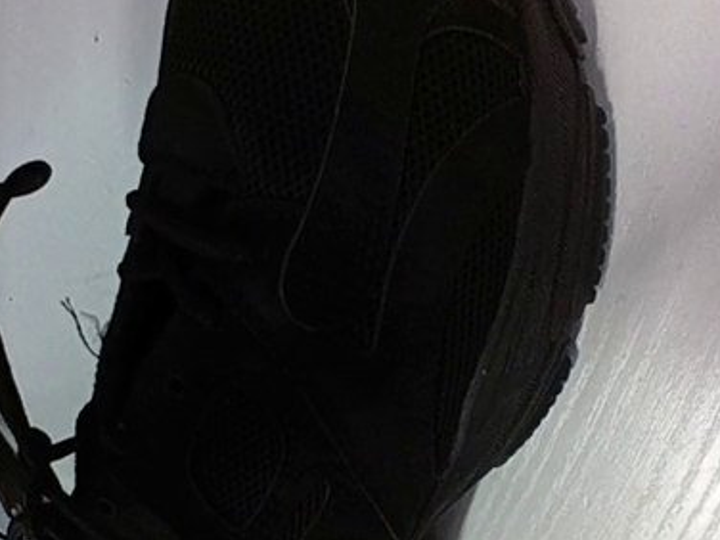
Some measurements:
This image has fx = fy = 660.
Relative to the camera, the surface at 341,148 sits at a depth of 116 mm.
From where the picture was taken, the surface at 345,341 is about 124 mm away.
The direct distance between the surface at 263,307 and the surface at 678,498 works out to 108 mm.
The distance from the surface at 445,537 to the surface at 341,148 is 133 mm.
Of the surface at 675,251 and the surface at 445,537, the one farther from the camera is the surface at 445,537.
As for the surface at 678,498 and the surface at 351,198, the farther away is the surface at 678,498.
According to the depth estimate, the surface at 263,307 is 124 mm from the camera.
